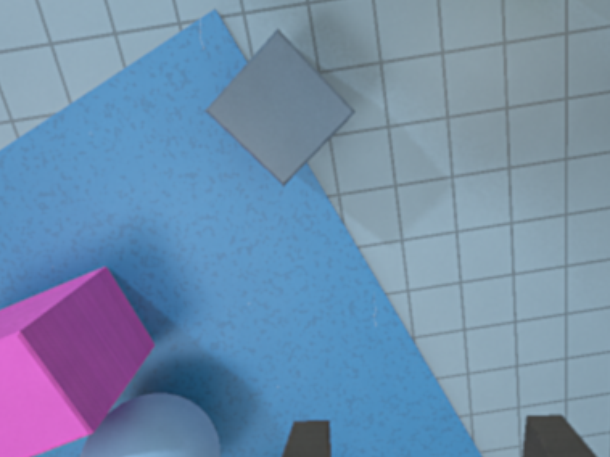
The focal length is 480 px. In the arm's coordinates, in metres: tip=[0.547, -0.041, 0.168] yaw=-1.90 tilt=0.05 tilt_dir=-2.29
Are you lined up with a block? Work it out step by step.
Block: pixel (15, 382)
Spot straight below the gripper: (373, 259)
Error right in the picture: about -0.143 m
Error up in the picture: about -0.017 m
Picture right, in the arm's axes = (cos(yaw), sin(yaw)) = (cos(-1.90), sin(-1.90)) = (-0.323, -0.946)
Picture up, in the arm's axes = (-sin(yaw), cos(yaw)) = (0.946, -0.323)
Move = error right * picture right + error up * picture up = -0.143 * (-0.323, -0.946) + (-0.017) * (0.946, -0.323) = (0.030, 0.141) m
New position = tip + move = (0.547, -0.041) + (0.030, 0.141) = (0.577, 0.100) m
Length of the move = sqrt(0.030^2 + 0.141^2) = 0.144 m
Lined up (within 0.02 m)? 0.144 >= 0.02, so no
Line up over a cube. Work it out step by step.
Cube: pixel (280, 108)
Spot straight below the gripper: (373, 259)
Error right in the picture: about -0.039 m
Error up in the picture: about 0.078 m
Picture right, in the arm's axes = (cos(yaw), sin(yaw)) = (cos(-1.90), sin(-1.90)) = (-0.323, -0.946)
Picture up, in the arm's axes = (-sin(yaw), cos(yaw)) = (0.946, -0.323)
Move = error right * picture right + error up * picture up = -0.039 * (-0.323, -0.946) + 0.078 * (0.946, -0.323) = (0.086, 0.012) m
New position = tip + move = (0.547, -0.041) + (0.086, 0.012) = (0.633, -0.029) m
Length of the move = sqrt(0.086^2 + 0.012^2) = 0.087 m
Lined up already (within 0.02 m)? 0.087 >= 0.02, so no
